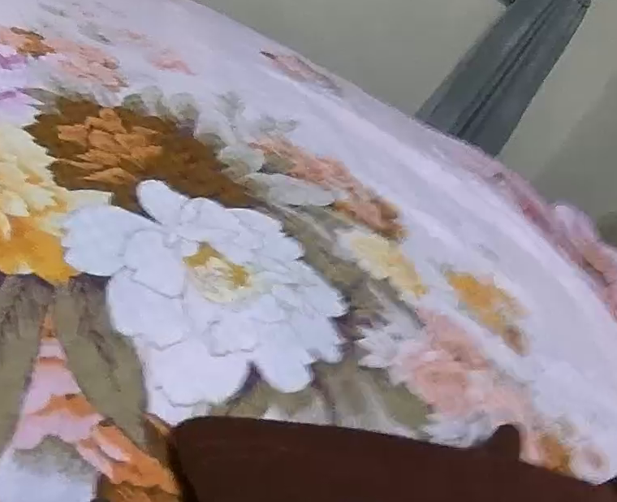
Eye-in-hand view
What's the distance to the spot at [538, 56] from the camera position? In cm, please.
163.6
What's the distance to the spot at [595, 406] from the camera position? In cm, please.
41.3
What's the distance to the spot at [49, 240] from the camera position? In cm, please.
20.1
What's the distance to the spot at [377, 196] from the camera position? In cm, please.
47.3
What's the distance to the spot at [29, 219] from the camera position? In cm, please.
20.5
